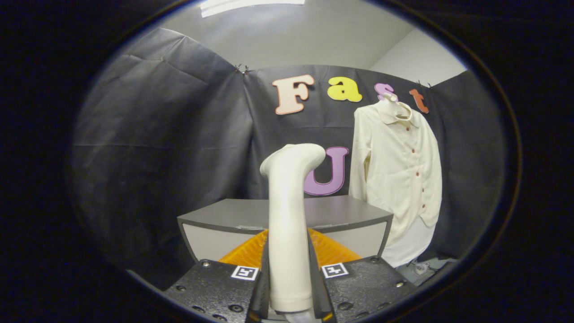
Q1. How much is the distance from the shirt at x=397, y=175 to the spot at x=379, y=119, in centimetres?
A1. 23.8cm

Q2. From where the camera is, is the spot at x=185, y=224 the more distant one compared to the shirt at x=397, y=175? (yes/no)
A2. no

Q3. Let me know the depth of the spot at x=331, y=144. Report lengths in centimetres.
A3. 76.6cm

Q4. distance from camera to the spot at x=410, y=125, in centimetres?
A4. 41.9cm

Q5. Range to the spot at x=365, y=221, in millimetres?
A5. 253mm

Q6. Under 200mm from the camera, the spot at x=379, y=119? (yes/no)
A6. no

